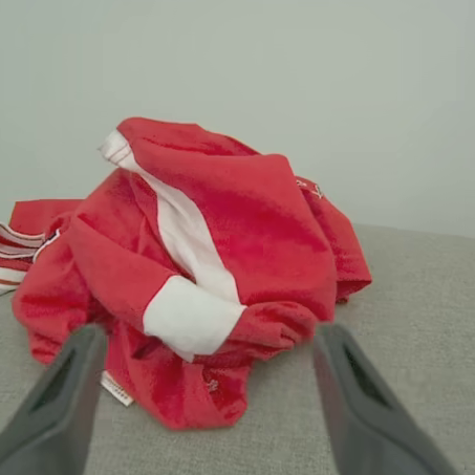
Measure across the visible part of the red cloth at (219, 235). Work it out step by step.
Actual size: about 15.2 cm
Endpoints: (114, 379), (279, 155)
Size in the image = sqrt((279 - 114)^2 + (379 - 155)^2) = 278 px
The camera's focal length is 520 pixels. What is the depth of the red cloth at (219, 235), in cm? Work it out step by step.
Depth = focal length * actual size / size in the image = 520 * 15.2 / 278 = 28.4 cm
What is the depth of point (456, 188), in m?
0.635
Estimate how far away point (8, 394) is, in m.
0.267
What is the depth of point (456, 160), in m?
0.621
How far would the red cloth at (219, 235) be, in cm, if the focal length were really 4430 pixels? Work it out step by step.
Depth = focal length * actual size / size in the image = 4430 * 15.2 / 278 = 242.2 cm
